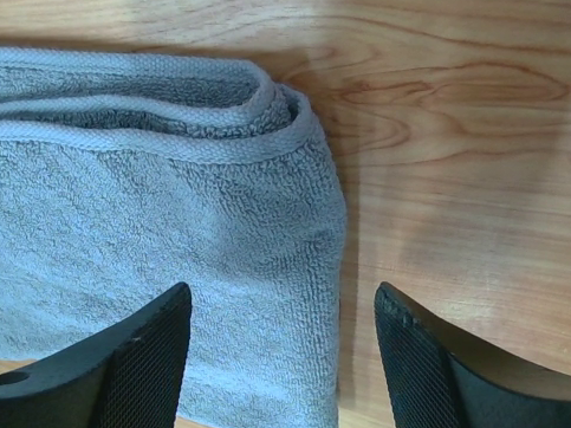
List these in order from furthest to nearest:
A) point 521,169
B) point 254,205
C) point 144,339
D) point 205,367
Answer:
point 205,367 > point 254,205 > point 521,169 > point 144,339

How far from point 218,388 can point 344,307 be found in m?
0.082

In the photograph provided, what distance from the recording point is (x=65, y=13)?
13.6 centimetres

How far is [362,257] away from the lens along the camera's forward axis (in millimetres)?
159

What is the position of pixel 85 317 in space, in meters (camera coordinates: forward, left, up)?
(0.223, 0.099, -0.051)

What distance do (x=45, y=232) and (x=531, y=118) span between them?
0.182 metres

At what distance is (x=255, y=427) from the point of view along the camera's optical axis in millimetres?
223

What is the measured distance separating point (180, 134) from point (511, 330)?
12.9 centimetres

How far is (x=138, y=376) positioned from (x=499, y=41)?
0.107 m

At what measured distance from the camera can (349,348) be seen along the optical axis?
0.196m

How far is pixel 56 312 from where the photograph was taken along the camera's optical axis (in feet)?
0.756

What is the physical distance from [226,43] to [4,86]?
0.086 meters

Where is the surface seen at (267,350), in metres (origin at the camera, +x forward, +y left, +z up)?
(0.185, 0.007, -0.056)

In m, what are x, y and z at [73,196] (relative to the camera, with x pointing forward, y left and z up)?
(0.171, 0.079, 0.006)

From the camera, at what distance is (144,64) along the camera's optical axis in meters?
0.134

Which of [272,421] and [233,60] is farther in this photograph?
[272,421]

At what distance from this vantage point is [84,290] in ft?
0.688

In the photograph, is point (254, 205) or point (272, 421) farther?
point (272, 421)

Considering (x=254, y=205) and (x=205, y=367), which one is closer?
(x=254, y=205)

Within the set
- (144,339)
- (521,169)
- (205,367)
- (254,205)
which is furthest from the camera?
(205,367)

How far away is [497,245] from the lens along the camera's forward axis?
13.7 cm

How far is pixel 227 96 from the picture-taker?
0.431 feet

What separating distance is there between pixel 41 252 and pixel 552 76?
20.0cm
